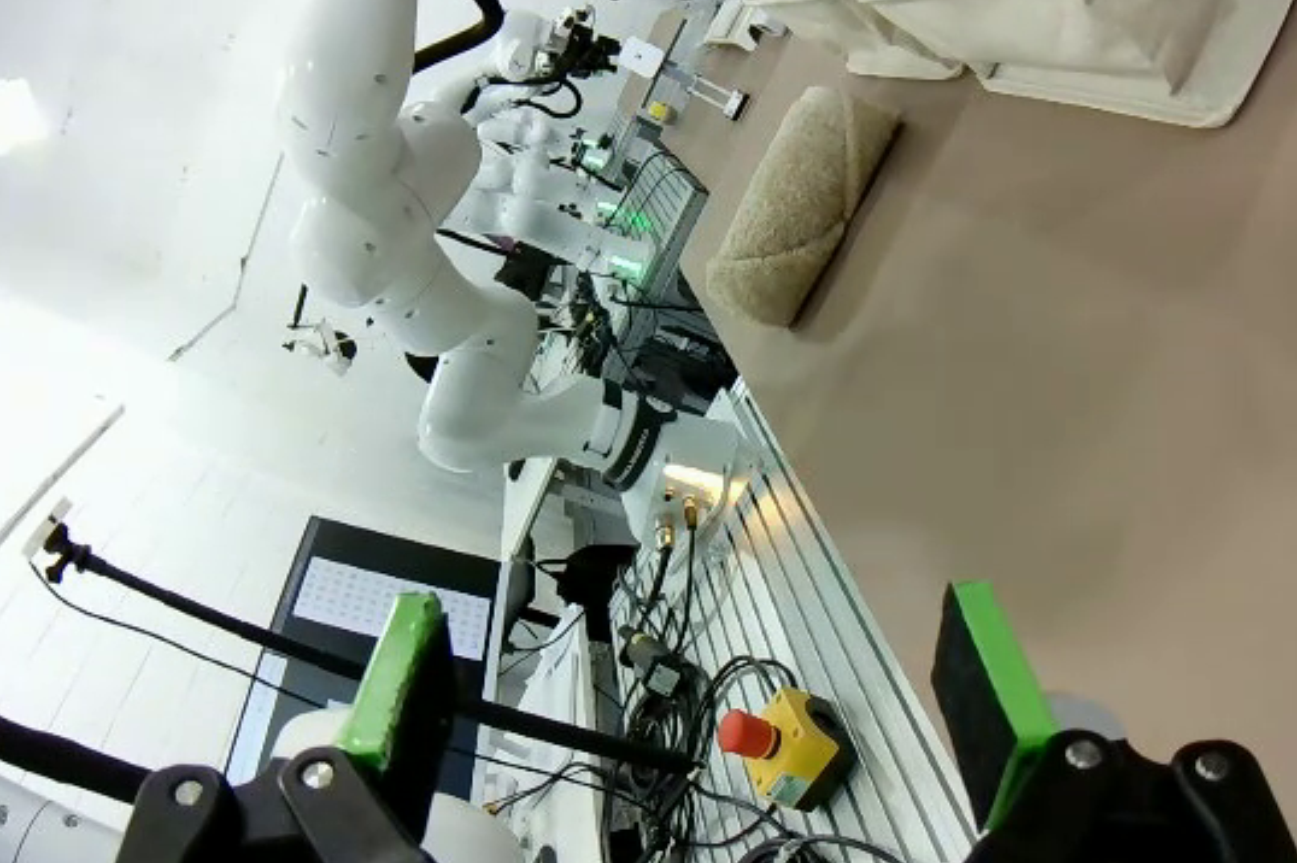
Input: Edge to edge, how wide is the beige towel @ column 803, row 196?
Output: 9.0 cm
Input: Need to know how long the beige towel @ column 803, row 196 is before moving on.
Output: 20.2 cm
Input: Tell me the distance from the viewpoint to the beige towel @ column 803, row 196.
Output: 70.7 cm
